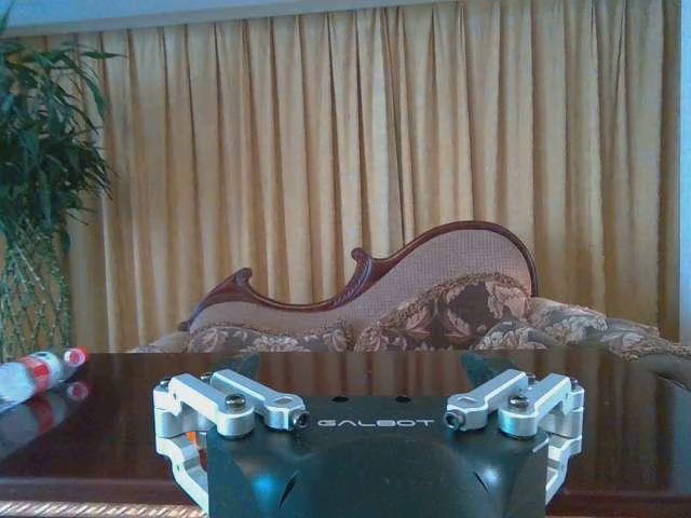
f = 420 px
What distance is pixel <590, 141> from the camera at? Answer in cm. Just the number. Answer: 235.8
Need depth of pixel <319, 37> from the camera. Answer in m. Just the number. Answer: 2.463
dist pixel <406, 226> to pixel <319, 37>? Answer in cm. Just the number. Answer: 121.9
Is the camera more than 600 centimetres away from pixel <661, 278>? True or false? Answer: False
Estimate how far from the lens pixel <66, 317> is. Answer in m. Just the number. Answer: 2.137
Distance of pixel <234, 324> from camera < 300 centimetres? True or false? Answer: True
